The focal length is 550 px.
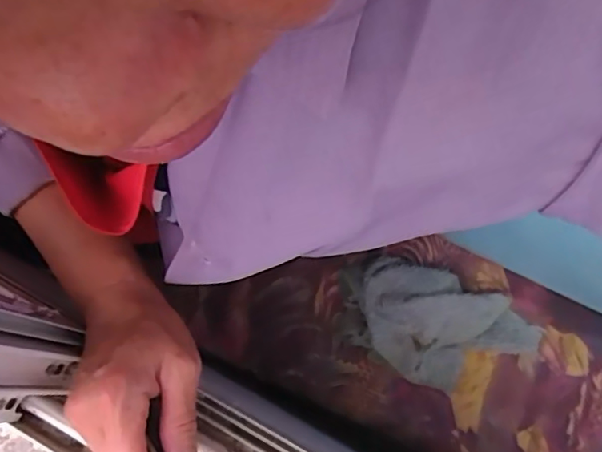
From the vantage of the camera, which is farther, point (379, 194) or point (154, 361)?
point (154, 361)

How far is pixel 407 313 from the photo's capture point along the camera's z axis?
2.066ft

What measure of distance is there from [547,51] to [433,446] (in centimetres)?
55.7

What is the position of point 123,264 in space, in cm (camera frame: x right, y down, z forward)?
(-11.3, 2.4, 35.1)

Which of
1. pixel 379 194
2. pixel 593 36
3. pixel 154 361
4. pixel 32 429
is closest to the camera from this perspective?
pixel 593 36

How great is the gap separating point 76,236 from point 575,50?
0.301m

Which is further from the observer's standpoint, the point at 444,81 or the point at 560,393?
the point at 560,393

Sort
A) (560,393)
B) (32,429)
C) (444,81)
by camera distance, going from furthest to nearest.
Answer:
(560,393)
(32,429)
(444,81)

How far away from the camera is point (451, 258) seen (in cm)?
69.0

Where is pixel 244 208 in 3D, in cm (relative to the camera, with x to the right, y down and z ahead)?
(-2.9, -0.9, 28.8)

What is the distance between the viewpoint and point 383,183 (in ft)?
0.785

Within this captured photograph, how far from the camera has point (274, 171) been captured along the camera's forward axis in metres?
0.260

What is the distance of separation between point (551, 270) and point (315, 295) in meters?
0.293

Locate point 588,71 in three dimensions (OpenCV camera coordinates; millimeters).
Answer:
(98, -52, 187)

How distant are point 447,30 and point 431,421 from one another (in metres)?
0.542

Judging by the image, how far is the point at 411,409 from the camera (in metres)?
0.639

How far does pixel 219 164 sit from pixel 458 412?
0.494 metres

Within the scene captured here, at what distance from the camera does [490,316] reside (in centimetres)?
65.0

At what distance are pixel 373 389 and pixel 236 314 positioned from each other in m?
0.184

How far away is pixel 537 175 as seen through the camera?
0.231 metres

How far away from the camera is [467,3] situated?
18.5cm

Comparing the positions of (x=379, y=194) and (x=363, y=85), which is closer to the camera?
(x=363, y=85)

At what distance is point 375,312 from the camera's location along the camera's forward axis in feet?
2.076
